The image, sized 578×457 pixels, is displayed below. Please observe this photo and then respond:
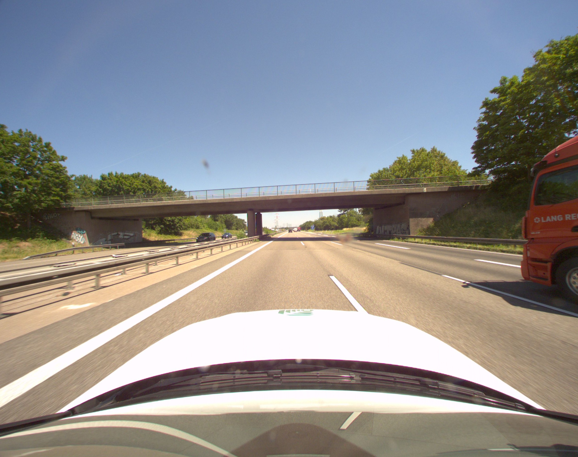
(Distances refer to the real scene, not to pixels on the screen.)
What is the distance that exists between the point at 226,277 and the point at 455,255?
12.5 metres

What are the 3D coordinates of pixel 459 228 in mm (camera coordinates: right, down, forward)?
(16297, 126, 21183)

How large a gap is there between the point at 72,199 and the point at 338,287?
43.0m

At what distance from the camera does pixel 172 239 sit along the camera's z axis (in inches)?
2086

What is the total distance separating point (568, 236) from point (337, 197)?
80.2ft

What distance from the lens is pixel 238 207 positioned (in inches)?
1235

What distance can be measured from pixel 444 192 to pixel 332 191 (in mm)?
13747

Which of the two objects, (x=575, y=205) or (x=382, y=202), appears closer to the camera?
(x=575, y=205)

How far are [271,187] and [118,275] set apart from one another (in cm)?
2251

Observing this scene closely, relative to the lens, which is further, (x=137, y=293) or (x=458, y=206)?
(x=458, y=206)

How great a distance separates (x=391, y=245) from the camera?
792 inches

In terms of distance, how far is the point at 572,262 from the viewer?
4.46 metres

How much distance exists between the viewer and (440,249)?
15.6 m

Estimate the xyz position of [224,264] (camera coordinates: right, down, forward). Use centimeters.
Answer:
(-308, 165, 972)

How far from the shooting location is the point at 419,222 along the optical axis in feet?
89.9

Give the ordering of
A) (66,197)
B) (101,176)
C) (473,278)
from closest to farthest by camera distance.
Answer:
(473,278) < (66,197) < (101,176)

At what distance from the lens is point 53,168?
28840 mm

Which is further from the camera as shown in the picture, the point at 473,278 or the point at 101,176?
the point at 101,176

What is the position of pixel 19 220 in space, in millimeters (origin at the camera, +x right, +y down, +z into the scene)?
(-37517, -885, 29658)

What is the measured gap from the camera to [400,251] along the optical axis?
1441 centimetres

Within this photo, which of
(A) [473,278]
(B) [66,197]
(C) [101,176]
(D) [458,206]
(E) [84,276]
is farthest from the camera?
(C) [101,176]

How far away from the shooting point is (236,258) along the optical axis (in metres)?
12.0

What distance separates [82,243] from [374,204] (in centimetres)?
4348
